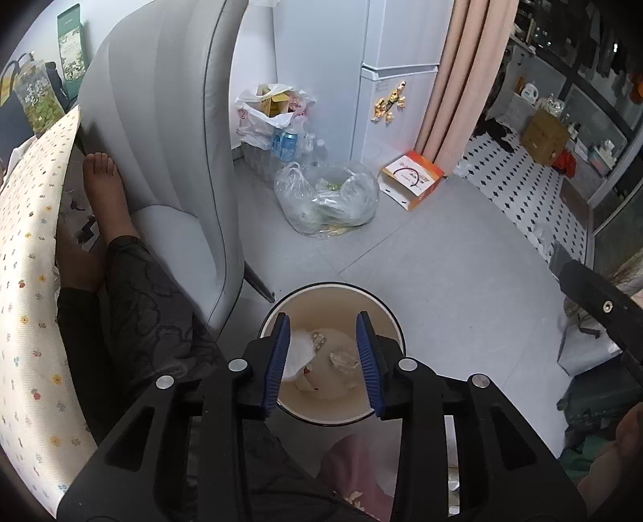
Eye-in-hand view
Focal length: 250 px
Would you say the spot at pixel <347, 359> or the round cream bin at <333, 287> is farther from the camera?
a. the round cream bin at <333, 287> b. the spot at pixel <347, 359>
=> b
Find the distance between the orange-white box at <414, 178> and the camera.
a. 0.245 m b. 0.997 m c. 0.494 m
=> b
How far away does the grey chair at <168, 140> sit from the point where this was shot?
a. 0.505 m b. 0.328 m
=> b
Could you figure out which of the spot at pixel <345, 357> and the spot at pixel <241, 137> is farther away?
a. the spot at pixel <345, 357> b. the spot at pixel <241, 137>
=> b
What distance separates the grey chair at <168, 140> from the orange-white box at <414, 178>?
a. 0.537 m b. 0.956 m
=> b
